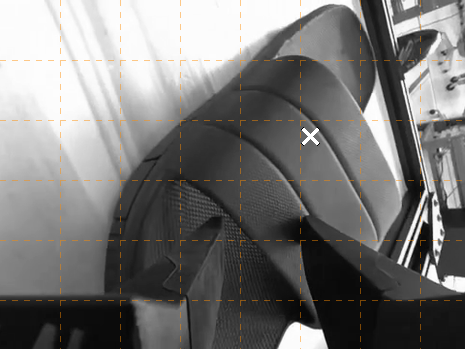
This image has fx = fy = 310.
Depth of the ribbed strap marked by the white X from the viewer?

123 mm

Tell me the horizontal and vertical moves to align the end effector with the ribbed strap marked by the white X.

18 mm to the right and 27 mm up

